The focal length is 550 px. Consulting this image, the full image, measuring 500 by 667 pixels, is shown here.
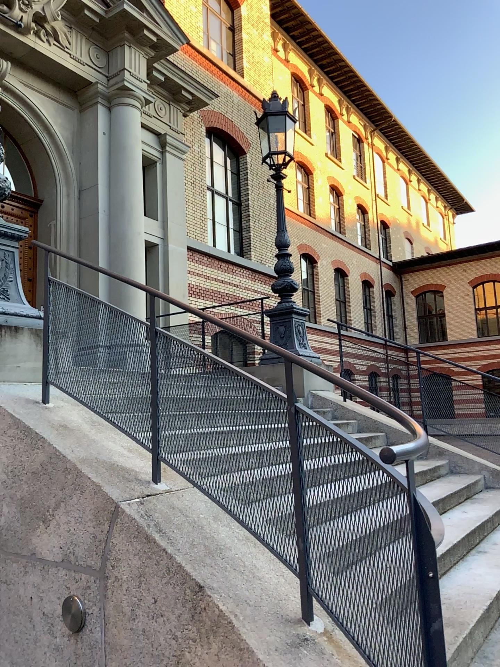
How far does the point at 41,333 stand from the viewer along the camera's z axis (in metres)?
3.42

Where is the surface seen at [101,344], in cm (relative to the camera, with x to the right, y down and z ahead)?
(-84, 10, 317)

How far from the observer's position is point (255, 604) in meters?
2.01

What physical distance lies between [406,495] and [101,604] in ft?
5.96

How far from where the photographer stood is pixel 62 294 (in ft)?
11.3

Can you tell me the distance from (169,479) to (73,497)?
0.48 m

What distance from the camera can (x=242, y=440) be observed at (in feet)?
7.80

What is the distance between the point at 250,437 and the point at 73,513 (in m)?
1.04

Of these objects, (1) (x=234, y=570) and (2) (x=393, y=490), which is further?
(1) (x=234, y=570)

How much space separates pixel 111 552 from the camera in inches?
97.4

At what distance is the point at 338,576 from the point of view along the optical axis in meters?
1.90

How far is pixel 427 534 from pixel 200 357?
1604 millimetres

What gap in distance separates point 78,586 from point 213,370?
1218 mm

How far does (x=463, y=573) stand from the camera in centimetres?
326

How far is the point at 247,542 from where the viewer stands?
2.37 meters

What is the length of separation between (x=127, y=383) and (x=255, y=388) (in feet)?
3.09

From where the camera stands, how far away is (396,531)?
1632mm

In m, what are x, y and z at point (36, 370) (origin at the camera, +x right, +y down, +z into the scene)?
(-1.40, 0.29, 3.63)

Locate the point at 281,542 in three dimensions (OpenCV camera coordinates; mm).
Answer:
(127, 848, 2174)
